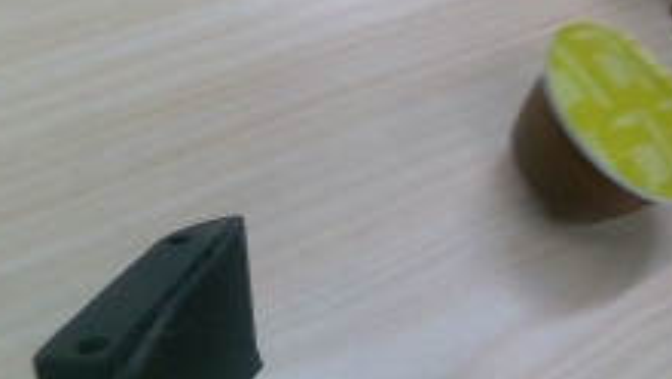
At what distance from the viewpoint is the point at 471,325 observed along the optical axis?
0.167 meters

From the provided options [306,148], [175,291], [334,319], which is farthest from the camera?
[306,148]

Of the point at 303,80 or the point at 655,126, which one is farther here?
the point at 303,80

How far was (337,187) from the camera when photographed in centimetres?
18.7

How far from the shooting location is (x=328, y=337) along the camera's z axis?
167 millimetres

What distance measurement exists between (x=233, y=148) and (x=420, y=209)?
5.6cm

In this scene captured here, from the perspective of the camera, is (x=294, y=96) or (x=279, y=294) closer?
(x=279, y=294)

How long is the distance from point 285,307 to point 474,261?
0.051 metres

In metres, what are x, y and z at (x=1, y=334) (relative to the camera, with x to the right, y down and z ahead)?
(-0.079, 0.035, 0.171)

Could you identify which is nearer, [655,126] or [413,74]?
[655,126]

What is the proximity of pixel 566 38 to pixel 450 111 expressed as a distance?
45 mm

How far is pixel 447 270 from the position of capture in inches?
6.85

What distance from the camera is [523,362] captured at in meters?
0.161

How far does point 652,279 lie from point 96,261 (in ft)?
0.481

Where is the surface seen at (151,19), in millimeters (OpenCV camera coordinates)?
(-56, -52, 217)

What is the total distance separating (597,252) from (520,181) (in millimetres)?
29

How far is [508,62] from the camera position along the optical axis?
0.677 feet

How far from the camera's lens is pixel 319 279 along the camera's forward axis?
17.4 cm

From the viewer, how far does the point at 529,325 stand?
0.544ft

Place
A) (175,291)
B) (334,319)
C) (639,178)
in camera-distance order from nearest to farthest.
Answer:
1. (175,291)
2. (639,178)
3. (334,319)

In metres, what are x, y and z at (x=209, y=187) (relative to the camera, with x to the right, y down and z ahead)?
(-0.034, 0.000, 0.188)

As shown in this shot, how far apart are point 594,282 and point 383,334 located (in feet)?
0.192

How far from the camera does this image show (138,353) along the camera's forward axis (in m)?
0.070
